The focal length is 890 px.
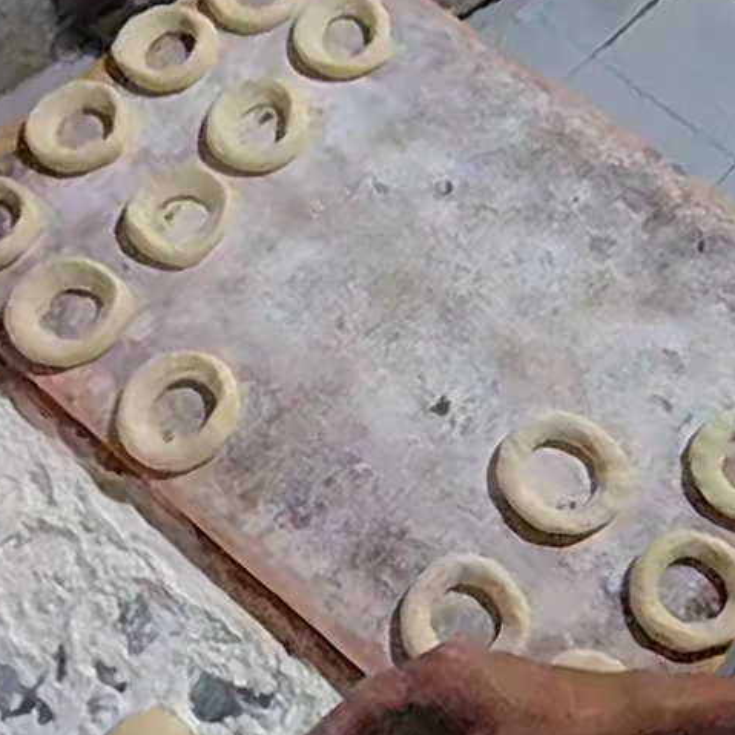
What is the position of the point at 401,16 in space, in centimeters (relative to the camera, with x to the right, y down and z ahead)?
(2.8, -27.6, 71.6)

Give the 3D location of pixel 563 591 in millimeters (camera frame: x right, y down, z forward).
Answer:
(120, 137, 529)

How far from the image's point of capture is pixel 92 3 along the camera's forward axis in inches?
70.11

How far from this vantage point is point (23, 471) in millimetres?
594

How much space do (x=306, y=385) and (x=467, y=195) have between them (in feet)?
0.617

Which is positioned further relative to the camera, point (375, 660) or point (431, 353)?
point (431, 353)

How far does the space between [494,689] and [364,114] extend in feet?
1.473

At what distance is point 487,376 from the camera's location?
0.588m

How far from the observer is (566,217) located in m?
0.639

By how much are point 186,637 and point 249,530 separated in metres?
0.075

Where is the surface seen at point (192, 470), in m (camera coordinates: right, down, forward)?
(-0.108, 0.065, 0.568)

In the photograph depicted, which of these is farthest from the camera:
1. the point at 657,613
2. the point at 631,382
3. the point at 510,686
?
the point at 631,382

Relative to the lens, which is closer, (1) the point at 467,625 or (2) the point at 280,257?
(1) the point at 467,625

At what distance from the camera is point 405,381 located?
590mm

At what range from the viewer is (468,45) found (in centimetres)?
70.7

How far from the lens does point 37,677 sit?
1.782 feet

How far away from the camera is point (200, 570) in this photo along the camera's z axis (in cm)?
56.5

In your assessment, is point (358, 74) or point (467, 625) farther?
point (358, 74)

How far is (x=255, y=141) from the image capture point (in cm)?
66.7

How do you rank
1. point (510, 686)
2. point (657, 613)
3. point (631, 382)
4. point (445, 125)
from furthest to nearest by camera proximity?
point (445, 125) > point (631, 382) > point (657, 613) > point (510, 686)

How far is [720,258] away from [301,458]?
0.329 m

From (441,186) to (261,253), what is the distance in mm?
140

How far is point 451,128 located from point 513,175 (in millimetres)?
63
